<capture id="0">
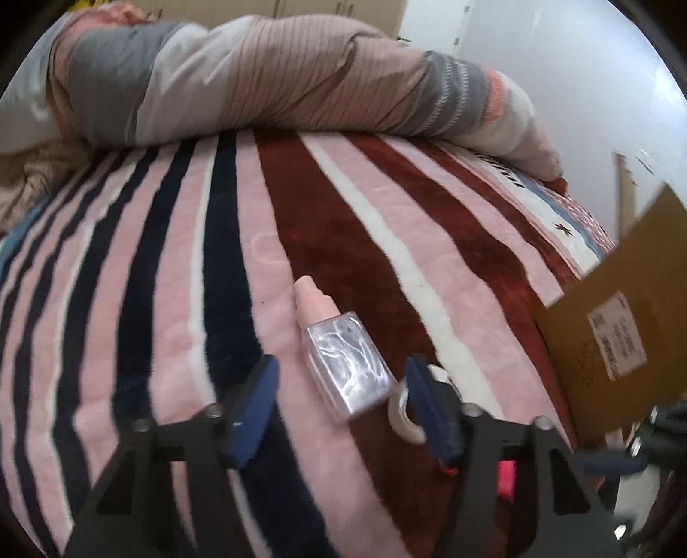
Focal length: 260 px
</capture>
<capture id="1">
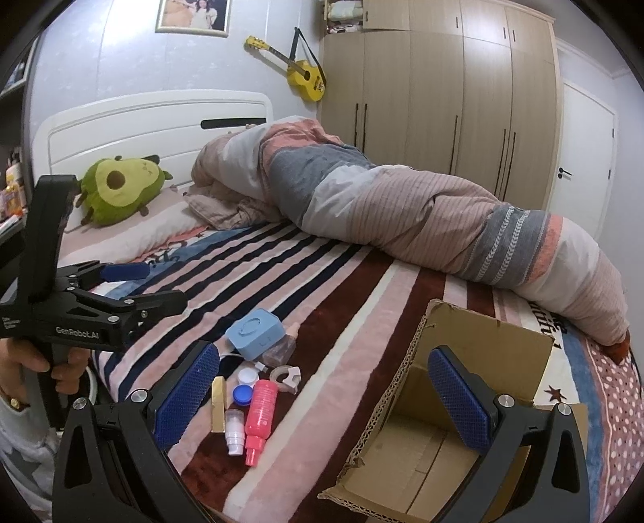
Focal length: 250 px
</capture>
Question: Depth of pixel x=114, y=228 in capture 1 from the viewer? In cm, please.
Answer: 61.6 cm

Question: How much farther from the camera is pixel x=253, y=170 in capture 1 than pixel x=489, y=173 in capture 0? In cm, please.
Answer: 28.3 cm

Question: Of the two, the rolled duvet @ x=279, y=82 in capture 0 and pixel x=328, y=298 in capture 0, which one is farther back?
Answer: The rolled duvet @ x=279, y=82 in capture 0

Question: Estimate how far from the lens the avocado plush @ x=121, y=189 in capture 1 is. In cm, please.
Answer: 62.0 cm

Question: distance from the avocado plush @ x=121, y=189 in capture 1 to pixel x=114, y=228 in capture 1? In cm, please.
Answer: 14.0 cm

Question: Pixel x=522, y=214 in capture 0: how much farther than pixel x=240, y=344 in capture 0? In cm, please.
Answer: 18.1 cm

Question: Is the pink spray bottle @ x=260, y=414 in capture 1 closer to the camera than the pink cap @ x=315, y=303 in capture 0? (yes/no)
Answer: No

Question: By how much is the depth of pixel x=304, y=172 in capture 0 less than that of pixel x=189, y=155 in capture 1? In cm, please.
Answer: 71.7 cm

